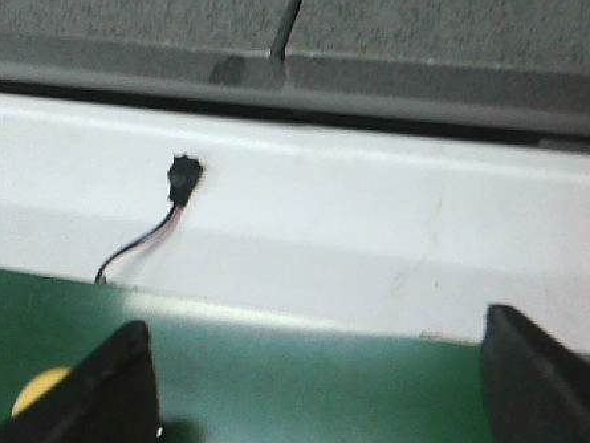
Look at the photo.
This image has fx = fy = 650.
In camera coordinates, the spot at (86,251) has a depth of 479 mm.
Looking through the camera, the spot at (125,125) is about 531 mm away.
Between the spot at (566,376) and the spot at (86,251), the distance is 434 mm.
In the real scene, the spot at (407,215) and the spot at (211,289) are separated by 143 mm, point to point.
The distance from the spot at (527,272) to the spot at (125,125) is 329 mm.
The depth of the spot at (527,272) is 408 mm.
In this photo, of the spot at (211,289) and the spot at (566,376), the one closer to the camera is the spot at (566,376).
